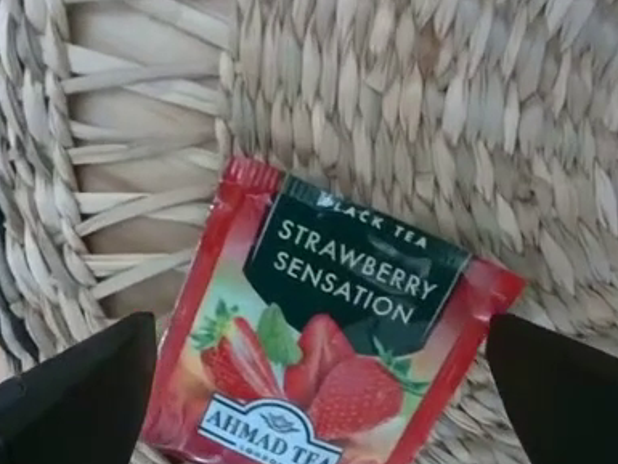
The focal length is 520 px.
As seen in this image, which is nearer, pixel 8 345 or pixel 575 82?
pixel 575 82

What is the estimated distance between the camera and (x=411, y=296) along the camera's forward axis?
0.105 meters

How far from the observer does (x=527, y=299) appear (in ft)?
0.369

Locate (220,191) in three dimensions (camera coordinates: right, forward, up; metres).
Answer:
(-0.018, 0.104, 0.008)

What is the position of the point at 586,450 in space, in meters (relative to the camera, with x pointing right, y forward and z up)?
(0.041, 0.080, -0.033)

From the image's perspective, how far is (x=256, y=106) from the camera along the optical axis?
0.107 metres

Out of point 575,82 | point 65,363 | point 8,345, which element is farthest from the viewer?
point 8,345

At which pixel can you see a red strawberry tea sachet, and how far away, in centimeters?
[331, 342], 10.8 centimeters

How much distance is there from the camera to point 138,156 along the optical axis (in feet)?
0.362

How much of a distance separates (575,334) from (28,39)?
13.1 cm

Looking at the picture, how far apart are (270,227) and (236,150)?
0.018m

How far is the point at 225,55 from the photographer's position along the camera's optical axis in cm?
10.5

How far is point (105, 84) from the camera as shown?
0.351 ft

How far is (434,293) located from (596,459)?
38 millimetres

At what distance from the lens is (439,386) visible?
110 mm

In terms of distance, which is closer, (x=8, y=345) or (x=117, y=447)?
(x=117, y=447)

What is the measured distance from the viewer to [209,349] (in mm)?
110

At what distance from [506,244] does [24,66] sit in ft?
0.352
